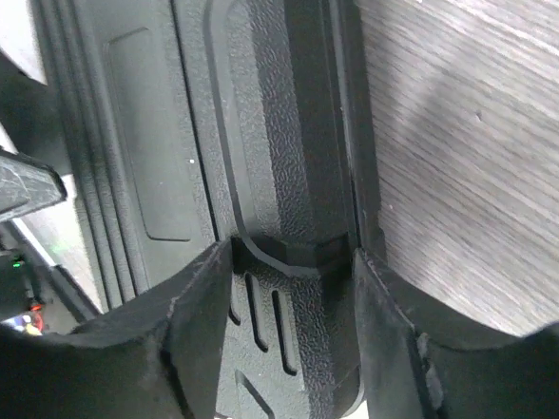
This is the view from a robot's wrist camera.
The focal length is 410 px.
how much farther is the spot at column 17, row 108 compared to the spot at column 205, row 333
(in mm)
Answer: 145 millimetres.
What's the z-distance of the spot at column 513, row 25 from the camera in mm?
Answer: 134 millimetres.
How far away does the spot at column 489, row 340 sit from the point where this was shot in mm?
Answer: 66 millimetres.
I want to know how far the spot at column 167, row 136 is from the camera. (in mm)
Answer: 155 millimetres.
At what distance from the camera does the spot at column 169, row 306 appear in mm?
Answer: 88 millimetres.
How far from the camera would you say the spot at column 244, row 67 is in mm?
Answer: 126 millimetres.
